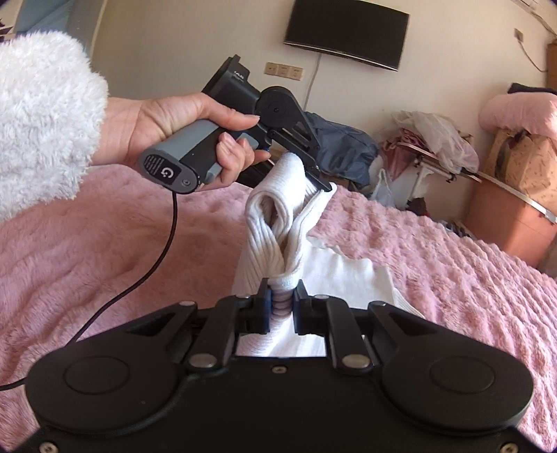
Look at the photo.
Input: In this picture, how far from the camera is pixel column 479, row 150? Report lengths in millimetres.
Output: 1294mm
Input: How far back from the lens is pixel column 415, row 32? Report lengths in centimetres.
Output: 117.0cm
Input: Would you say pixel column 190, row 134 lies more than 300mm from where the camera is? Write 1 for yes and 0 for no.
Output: 0
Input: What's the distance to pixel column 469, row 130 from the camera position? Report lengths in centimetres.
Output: 129.3cm
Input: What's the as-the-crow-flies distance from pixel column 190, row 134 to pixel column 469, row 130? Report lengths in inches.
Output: 71.6in
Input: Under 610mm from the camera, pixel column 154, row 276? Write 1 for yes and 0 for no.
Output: 1
